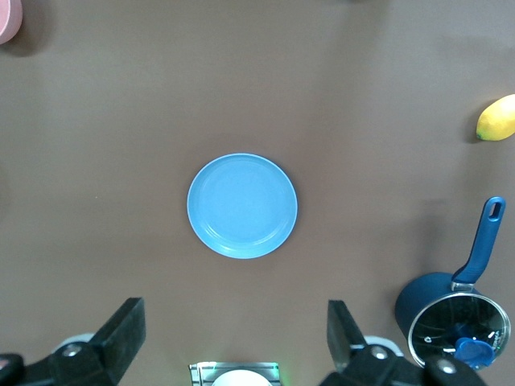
**Determine if the end effector, advanced 26 centimeters along its pointing direction, would still be short of the blue plate at (242,199). Write 1 for yes and 0 for no.**
1

**How much higher or lower than the tool line is the blue plate at (242,199), as seen by the wrist camera? Tell me briefly.**
Jog 0.3 centimeters up.

